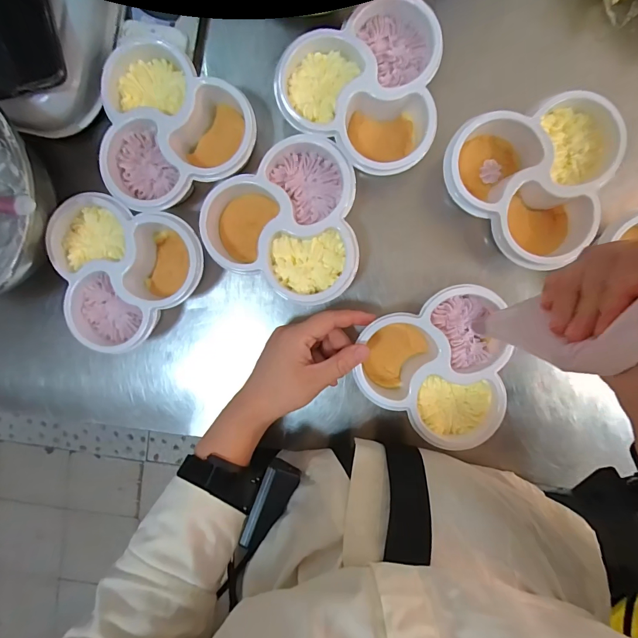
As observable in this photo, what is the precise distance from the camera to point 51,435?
1172mm

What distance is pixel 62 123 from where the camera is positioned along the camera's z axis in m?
0.339

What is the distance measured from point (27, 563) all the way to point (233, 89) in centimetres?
159.1

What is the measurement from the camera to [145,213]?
0.333 metres

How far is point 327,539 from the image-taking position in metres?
0.270

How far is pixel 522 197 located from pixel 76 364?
0.472 metres

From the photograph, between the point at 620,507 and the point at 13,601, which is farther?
the point at 13,601

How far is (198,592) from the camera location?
0.269 m

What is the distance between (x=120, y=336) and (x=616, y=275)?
378 mm

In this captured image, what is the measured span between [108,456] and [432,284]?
4.043ft

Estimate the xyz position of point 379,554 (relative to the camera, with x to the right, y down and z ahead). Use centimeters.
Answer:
(4.1, 16.1, 25.2)

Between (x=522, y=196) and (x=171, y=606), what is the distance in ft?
1.418

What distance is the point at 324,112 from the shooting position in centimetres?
32.4

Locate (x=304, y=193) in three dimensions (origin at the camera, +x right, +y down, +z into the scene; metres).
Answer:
(-0.013, -0.114, 0.333)

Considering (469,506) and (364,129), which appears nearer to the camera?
(469,506)

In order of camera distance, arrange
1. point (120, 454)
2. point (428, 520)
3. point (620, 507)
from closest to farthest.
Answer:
point (620, 507)
point (428, 520)
point (120, 454)

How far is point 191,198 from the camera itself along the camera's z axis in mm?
364

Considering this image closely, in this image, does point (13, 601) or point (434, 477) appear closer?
point (434, 477)

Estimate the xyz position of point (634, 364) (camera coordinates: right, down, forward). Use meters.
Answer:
(0.151, 0.022, 0.177)

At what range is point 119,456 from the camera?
1179 mm

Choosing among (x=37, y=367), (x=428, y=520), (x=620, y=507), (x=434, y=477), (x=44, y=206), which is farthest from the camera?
(x=37, y=367)

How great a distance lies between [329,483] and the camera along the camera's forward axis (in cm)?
30.4

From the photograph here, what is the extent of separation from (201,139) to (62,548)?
4.778ft
